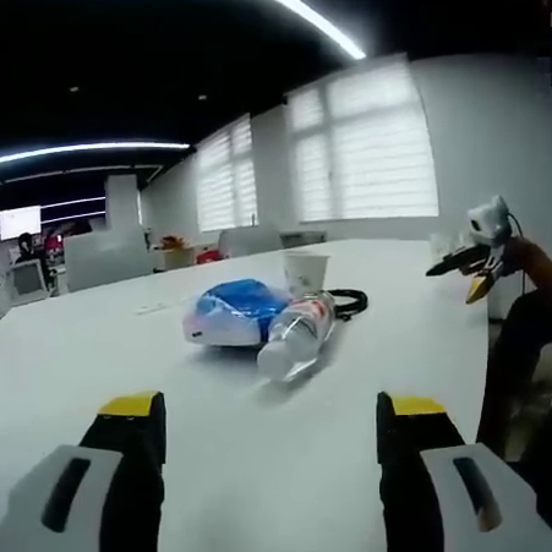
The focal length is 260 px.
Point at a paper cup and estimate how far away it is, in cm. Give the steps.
Location: (304, 267)
Edge pixels: (285, 274), (324, 274)
Apparent size = 324 - 285 = 39 px
Real size ~ 6.0 cm
Distance from the camera = focal length * real size / apparent size = 260 * 6.0 / 39 = 40.0 cm
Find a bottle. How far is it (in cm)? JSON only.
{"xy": [299, 331], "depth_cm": 25.5}
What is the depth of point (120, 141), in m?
3.328
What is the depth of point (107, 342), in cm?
35.6
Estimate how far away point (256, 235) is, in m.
1.987
